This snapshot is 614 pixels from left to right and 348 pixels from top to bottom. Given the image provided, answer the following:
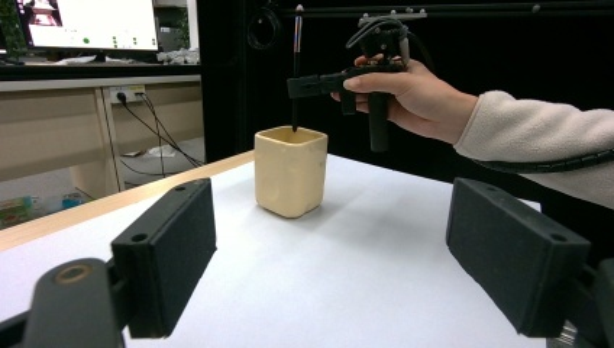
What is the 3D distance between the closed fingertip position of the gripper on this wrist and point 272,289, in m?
0.23

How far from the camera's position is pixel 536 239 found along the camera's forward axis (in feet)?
0.22

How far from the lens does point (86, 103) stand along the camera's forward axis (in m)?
1.41

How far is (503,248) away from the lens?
78mm

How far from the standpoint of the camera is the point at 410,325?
281 millimetres

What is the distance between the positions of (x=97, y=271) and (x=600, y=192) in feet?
1.35

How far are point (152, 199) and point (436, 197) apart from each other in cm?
46.4

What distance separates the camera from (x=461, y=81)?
1.01 meters

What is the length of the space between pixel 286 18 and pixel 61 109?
1.04 meters

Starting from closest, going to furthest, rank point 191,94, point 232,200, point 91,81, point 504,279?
1. point 504,279
2. point 232,200
3. point 91,81
4. point 191,94

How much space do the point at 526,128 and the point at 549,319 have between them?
0.32m

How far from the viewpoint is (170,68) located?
49.13 inches

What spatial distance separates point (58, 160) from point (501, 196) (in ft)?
5.79

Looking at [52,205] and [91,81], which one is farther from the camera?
[52,205]

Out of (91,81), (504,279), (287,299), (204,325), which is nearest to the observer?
(504,279)

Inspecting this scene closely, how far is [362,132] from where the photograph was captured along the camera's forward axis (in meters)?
1.27

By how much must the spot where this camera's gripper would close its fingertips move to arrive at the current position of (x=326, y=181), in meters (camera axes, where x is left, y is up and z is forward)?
(-0.026, -0.007, 0.463)

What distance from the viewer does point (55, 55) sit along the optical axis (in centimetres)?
162.2

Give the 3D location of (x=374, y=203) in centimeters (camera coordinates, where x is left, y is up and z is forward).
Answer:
(-10.8, -4.7, 50.4)

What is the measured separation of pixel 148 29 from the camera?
185.5 cm

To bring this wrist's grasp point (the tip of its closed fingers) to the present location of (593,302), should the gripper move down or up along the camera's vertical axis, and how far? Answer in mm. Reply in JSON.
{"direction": "down", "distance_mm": 17}

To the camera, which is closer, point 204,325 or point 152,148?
point 204,325

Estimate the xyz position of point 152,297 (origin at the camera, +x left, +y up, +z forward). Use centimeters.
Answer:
(3.4, -2.7, 6.8)

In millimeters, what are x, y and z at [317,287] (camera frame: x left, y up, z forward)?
(-11, -115, 317)

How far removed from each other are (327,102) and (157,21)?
130.7 cm

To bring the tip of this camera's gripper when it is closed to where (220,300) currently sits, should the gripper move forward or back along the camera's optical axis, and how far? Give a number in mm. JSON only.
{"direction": "forward", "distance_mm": 180}
